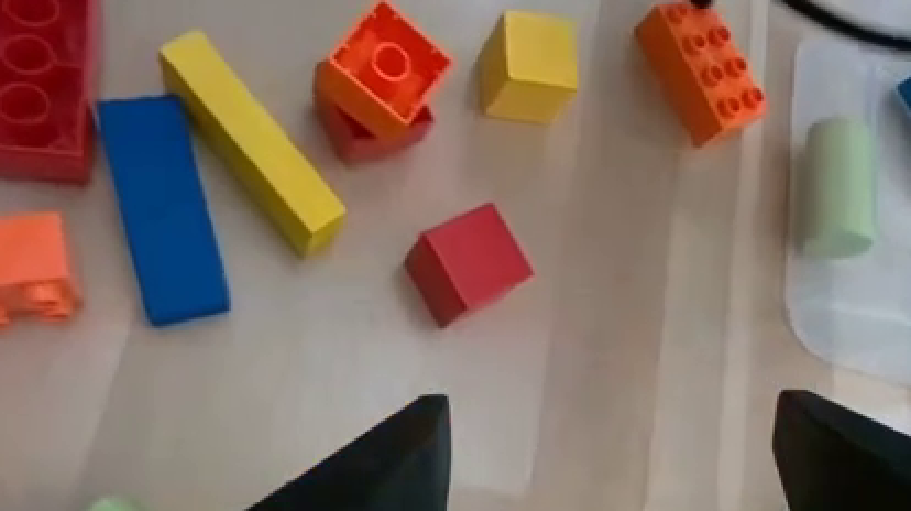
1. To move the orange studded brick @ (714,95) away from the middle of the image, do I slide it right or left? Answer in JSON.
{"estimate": "right"}
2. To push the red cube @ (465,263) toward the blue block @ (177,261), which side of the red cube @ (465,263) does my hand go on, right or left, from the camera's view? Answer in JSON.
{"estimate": "right"}
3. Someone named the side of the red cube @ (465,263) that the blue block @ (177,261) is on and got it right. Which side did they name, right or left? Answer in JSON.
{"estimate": "left"}
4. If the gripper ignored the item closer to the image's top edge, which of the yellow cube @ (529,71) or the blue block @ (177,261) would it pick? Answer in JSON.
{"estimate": "the blue block"}
